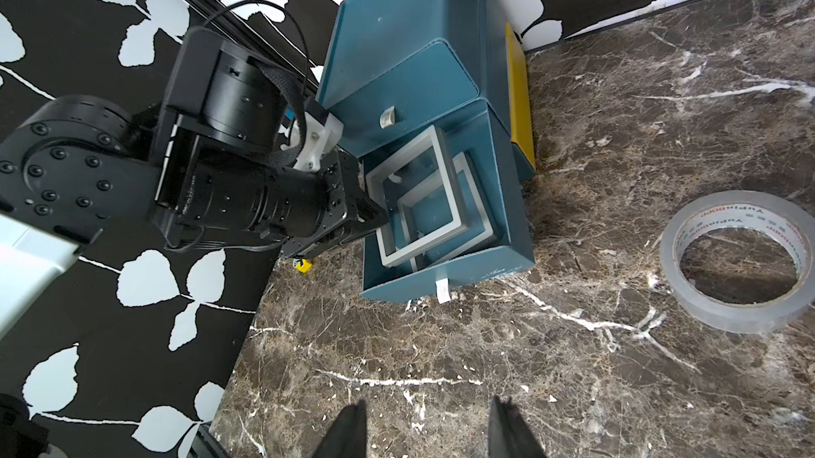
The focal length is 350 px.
(1) In this image, is the tape roll less than 100 mm from the tips of the fingers? Reply YES or NO.
Solution: NO
